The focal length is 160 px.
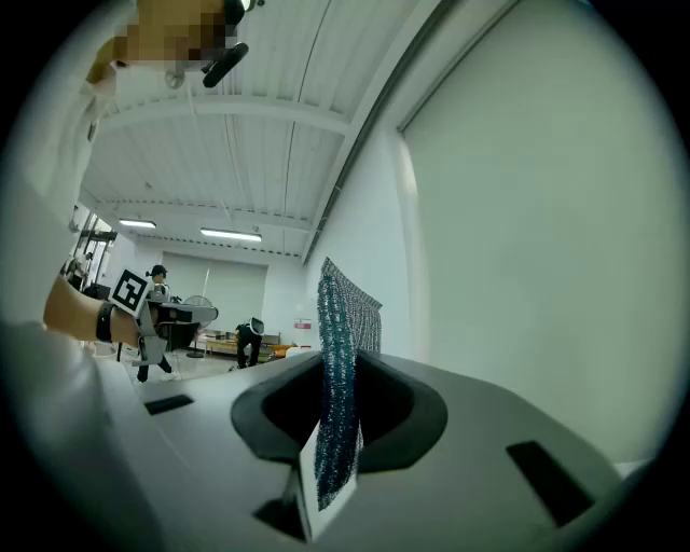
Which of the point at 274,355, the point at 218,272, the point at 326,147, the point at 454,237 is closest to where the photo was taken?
the point at 454,237

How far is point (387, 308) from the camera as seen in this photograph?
28.94 inches

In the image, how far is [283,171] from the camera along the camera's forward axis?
1825mm

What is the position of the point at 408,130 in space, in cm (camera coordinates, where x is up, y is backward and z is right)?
(102.8, -92.3, 45.8)

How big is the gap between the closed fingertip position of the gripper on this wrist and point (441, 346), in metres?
0.604

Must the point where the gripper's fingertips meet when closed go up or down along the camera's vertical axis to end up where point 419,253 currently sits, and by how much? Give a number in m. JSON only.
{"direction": "up", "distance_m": 0.133}

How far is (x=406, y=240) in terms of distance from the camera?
68.7 centimetres

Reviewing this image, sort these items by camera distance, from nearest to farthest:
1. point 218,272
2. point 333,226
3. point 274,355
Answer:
point 333,226 → point 274,355 → point 218,272

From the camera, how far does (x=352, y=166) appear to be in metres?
1.647

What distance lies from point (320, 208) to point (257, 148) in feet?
3.744

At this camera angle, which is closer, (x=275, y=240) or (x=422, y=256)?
(x=422, y=256)

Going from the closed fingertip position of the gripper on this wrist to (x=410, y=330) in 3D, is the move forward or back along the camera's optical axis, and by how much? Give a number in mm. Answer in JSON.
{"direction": "forward", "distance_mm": 470}

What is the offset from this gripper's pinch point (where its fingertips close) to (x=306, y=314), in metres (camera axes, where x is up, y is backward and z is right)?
(-0.376, -1.492, -0.383)

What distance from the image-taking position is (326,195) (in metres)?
2.003

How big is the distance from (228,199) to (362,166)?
2.310 meters

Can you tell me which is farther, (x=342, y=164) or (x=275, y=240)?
(x=275, y=240)

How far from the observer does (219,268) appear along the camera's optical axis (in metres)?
3.789

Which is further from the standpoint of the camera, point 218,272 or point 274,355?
point 218,272

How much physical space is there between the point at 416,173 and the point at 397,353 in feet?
3.133

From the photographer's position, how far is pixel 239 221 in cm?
249.7

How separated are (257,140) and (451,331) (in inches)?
90.49

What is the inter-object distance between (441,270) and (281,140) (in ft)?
6.381

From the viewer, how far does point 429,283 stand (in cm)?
64.8

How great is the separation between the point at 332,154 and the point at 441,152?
1369mm

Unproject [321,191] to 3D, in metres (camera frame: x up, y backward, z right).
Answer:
(1.151, -2.175, -0.333)

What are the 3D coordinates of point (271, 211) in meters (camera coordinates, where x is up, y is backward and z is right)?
(1.048, -2.604, -1.289)

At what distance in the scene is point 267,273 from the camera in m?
4.123
